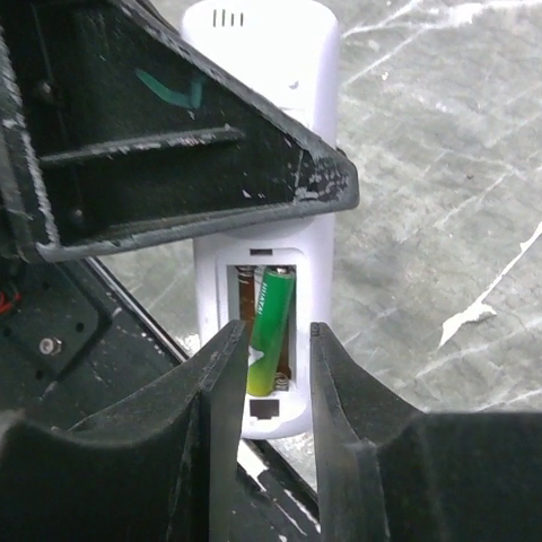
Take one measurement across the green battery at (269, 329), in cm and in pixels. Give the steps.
Physical span ≈ 4.2 cm
Edge pixels: (257, 395), (281, 267)
Apparent span = √((281 - 257)² + (395 - 267)²) = 130 px
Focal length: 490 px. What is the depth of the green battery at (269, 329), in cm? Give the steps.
Depth = focal length × physical span / apparent span = 490 × 4.2 / 130 = 15.8 cm
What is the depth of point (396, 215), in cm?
27.5
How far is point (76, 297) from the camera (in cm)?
31.3
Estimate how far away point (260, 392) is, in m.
0.16
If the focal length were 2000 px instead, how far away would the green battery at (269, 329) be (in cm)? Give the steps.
Depth = focal length × physical span / apparent span = 2000 × 4.2 / 130 = 64.6 cm
